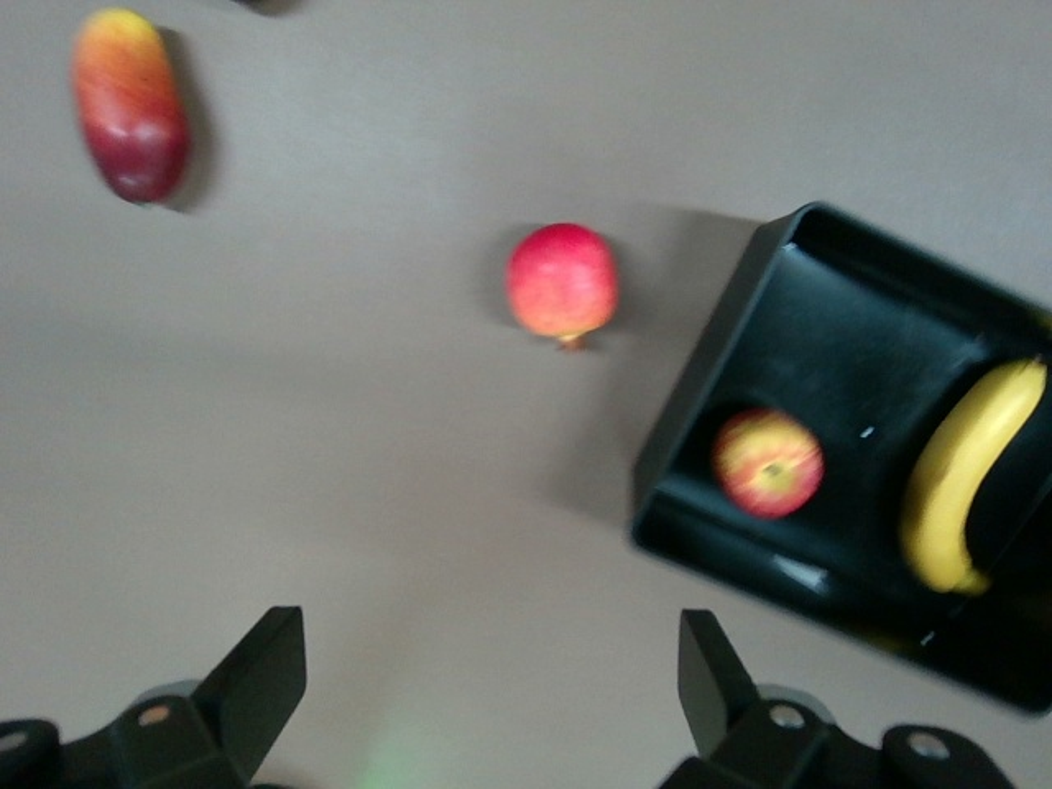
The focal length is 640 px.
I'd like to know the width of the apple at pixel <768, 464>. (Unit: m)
0.08 m
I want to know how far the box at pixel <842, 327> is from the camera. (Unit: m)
0.47 m
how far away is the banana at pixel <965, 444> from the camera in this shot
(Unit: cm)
45 cm
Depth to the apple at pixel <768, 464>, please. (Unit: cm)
44 cm
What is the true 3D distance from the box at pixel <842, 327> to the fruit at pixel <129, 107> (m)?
0.52 m
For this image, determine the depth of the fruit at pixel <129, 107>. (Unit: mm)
415 mm
